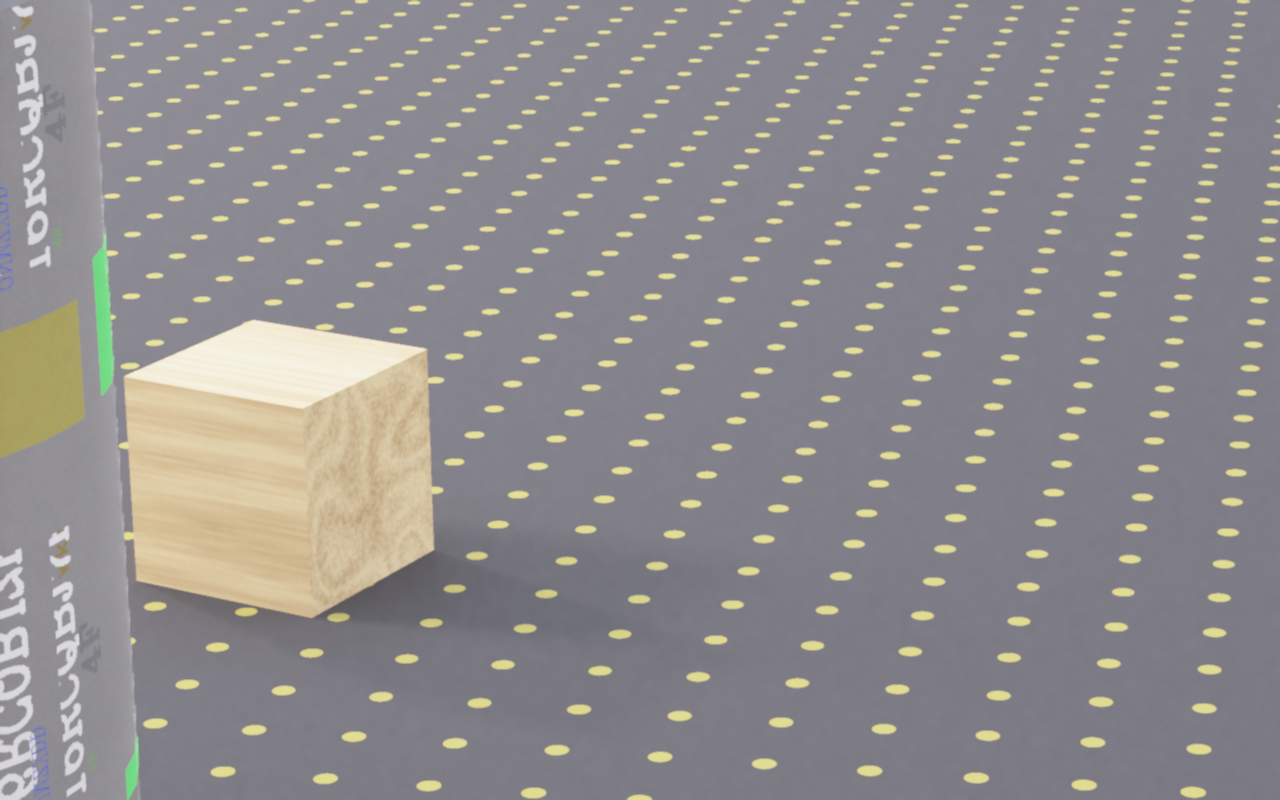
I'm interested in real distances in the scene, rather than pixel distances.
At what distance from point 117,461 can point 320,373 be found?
188mm

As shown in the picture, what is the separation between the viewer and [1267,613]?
2.218 feet

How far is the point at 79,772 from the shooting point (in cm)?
49.1

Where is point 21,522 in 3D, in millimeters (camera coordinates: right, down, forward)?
(-80, 16, 473)

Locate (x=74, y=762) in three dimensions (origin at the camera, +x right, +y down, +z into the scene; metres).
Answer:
(-0.075, 0.048, 0.490)

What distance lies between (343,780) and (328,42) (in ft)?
1.857

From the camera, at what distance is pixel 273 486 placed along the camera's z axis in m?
0.677

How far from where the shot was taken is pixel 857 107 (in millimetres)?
1055

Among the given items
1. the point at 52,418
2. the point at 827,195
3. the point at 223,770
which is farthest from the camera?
the point at 827,195

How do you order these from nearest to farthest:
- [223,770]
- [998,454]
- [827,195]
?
[223,770] < [998,454] < [827,195]

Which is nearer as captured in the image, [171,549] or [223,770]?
[223,770]

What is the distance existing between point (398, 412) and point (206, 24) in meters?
0.503

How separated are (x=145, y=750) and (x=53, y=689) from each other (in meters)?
0.142

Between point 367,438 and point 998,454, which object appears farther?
point 998,454

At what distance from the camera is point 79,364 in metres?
0.480

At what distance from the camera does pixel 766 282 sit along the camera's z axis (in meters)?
0.887

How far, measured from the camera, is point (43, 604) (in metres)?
0.479

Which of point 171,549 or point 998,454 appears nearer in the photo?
point 171,549

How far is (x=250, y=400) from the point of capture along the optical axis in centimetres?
67.4

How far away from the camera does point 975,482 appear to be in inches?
29.41

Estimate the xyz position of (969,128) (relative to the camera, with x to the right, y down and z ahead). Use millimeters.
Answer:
(92, -76, 1029)

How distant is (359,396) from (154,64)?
0.459 m

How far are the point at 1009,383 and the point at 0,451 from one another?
37.8 cm
